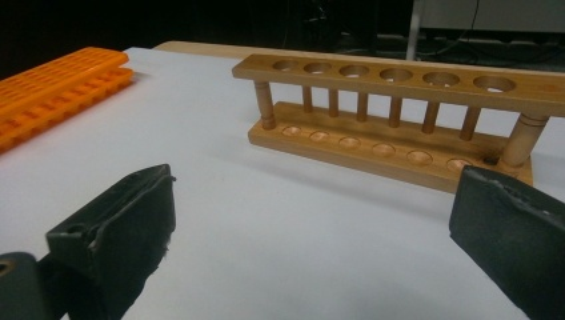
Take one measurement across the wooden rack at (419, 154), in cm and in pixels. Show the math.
Physical size ~ 21.3 cm
Opposite edges: (261, 113), (538, 135)
Apparent size = sqrt((538 - 261)**2 + (135 - 113)**2) = 278 px
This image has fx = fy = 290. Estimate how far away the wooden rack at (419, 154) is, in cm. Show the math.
Distance = focal length * physical size / apparent size = 290 * 21.3 / 278 = 22.2 cm
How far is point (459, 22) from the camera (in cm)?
142.6
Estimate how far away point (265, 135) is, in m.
0.29
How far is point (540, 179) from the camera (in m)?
0.22
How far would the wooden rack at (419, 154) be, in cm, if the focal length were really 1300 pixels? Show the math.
Distance = focal length * physical size / apparent size = 1300 * 21.3 / 278 = 99.6 cm
